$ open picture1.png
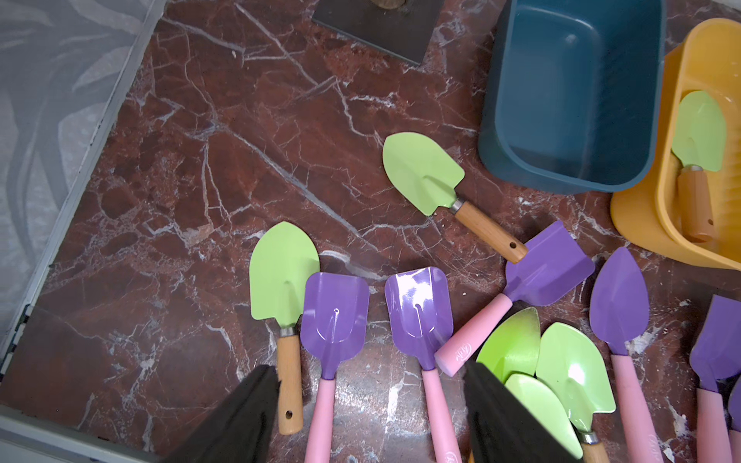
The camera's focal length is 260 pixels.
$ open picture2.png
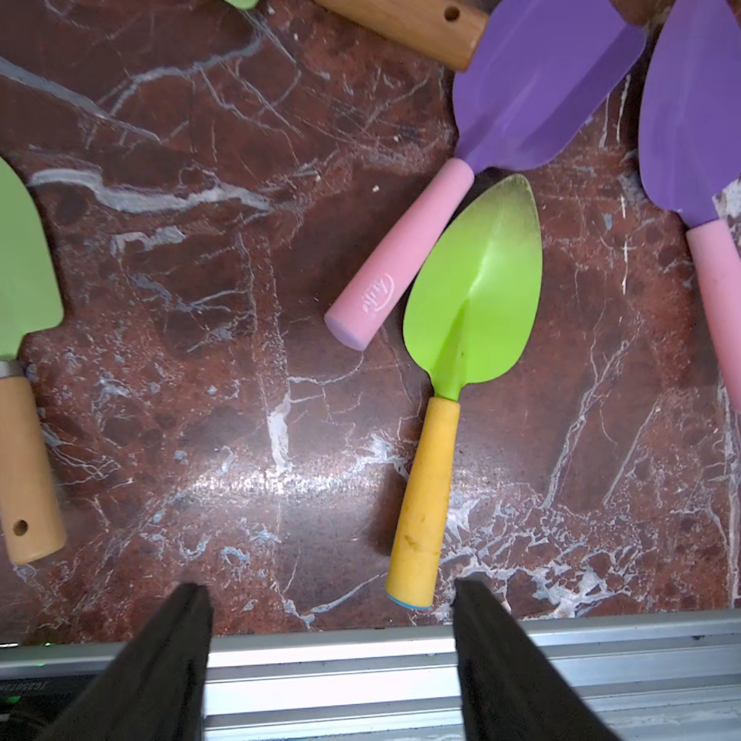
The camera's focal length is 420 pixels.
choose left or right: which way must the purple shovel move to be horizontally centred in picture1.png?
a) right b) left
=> b)
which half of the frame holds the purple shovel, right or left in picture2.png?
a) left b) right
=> b)
